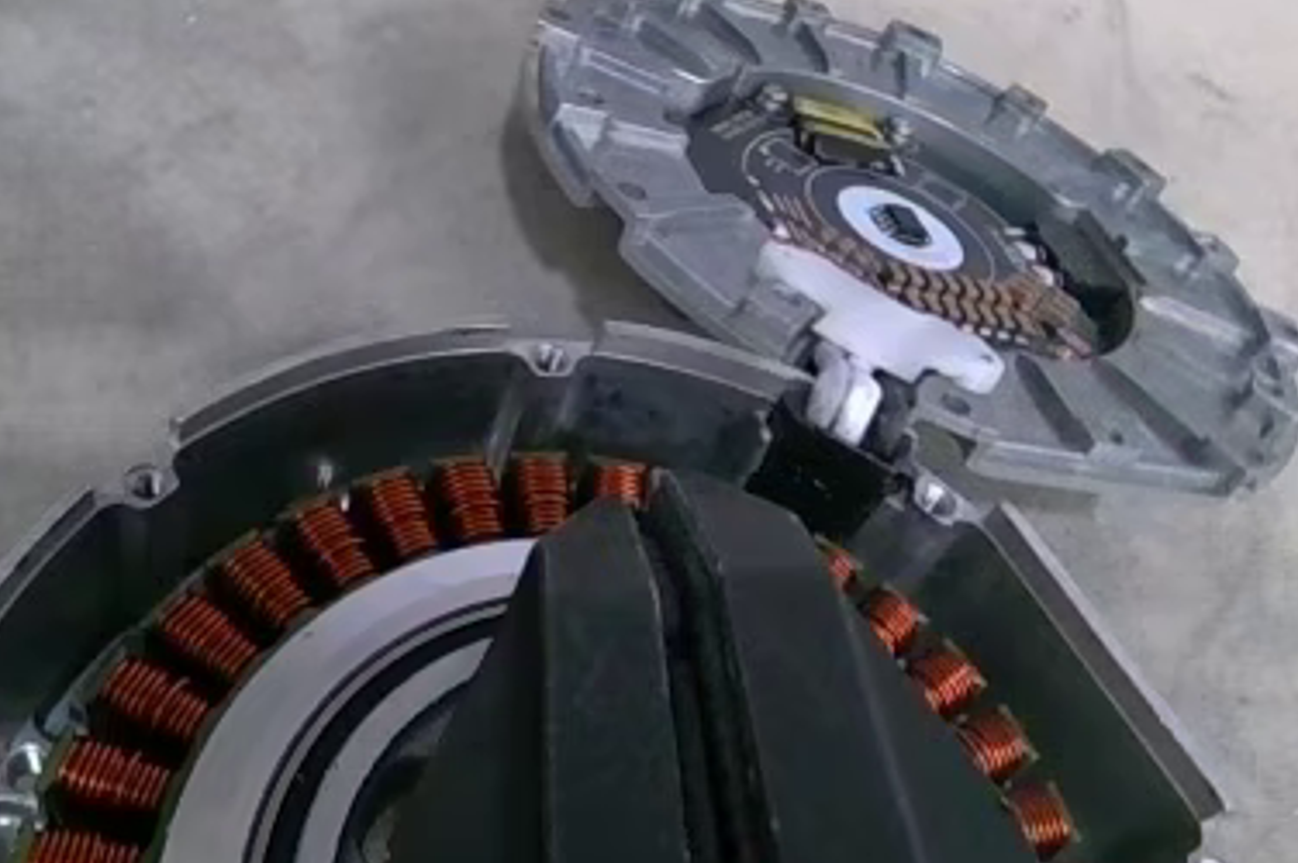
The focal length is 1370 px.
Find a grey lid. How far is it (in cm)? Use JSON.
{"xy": [878, 219], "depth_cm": 15.5}
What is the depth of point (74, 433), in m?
0.13
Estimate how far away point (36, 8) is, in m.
0.16
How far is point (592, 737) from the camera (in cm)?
6.7
